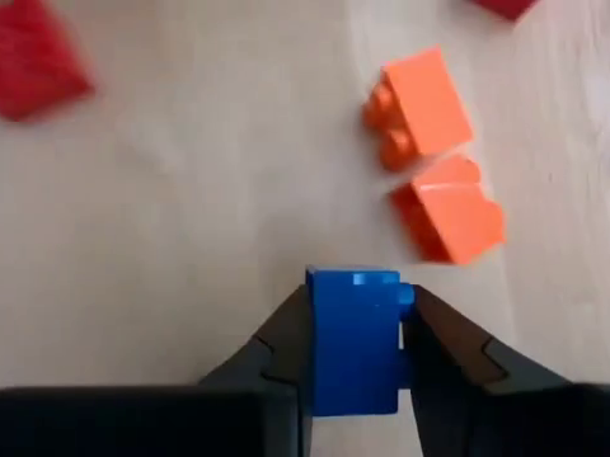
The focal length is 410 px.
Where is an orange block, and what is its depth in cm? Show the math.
Position in the image: (413, 107)
Endpoints: (393, 62), (430, 154)
Apparent span = √((430 - 393)² + (154 - 62)²) = 99 px
Real span ≈ 3.2 cm
Distance = focal length × real span / apparent span = 410 × 3.2 / 99 = 13.3 cm
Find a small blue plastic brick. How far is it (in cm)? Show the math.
Position in the image: (362, 298)
Endpoints: (360, 269), (360, 414)
Apparent span = 414 - 269 = 145 px
Real span ≈ 3.1 cm
Distance = focal length × real span / apparent span = 410 × 3.1 / 145 = 8.8 cm
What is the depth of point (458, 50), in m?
0.166
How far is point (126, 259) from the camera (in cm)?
15.1
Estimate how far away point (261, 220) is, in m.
0.155
